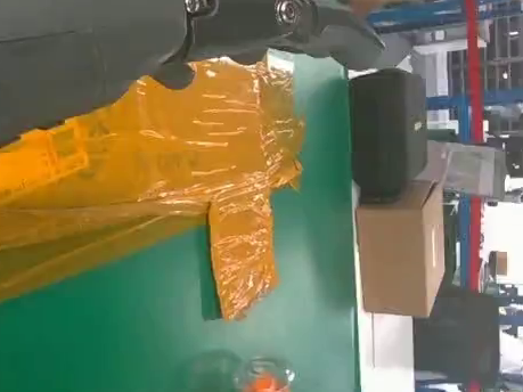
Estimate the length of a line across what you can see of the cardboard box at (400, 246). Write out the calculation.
Physical size ≈ 21.0 cm
Edges: (399, 200), (403, 315)
Size in the image = √((403 - 399)² + (315 - 200)²) = 115 px
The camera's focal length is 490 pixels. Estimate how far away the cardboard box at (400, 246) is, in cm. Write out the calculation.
Distance = focal length × physical size / size in the image = 490 × 21.0 / 115 = 89.5 cm
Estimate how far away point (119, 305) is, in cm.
35.1
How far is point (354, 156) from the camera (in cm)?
86.3
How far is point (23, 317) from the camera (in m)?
0.281
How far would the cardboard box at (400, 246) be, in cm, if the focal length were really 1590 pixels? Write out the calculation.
Distance = focal length × physical size / size in the image = 1590 × 21.0 / 115 = 290.3 cm
